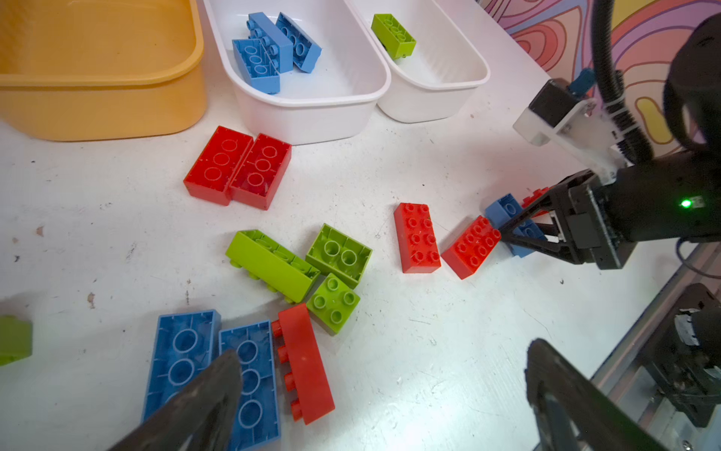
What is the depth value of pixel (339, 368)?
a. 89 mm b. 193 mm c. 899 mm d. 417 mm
b. 193 mm

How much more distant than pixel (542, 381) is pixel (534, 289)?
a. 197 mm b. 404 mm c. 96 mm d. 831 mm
a. 197 mm

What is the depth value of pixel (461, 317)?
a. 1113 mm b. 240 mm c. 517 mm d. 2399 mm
b. 240 mm

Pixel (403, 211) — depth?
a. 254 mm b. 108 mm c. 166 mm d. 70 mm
a. 254 mm

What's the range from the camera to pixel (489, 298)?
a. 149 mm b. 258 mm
b. 258 mm

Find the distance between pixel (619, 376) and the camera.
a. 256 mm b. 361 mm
a. 256 mm

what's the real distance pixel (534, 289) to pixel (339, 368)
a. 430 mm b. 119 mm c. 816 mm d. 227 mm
d. 227 mm

